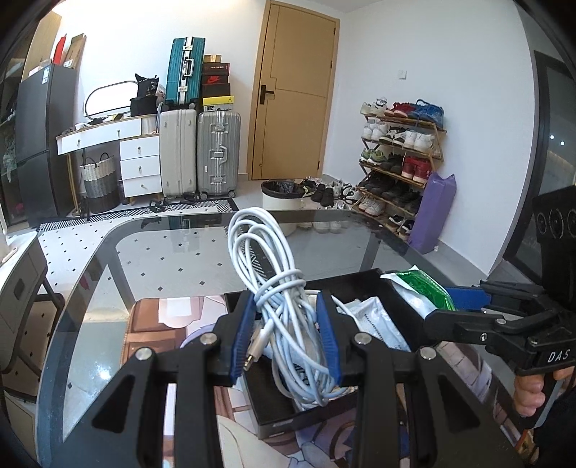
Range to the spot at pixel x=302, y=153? Roughly 2.45 metres
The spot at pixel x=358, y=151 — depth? Roughly 2.06 metres
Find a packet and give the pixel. x=421, y=288
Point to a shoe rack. x=399, y=162
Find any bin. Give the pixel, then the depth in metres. x=282, y=198, 1.17 metres
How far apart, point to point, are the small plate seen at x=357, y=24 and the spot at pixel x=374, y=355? No small plate in this image
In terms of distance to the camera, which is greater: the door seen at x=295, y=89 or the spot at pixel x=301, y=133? The spot at pixel x=301, y=133
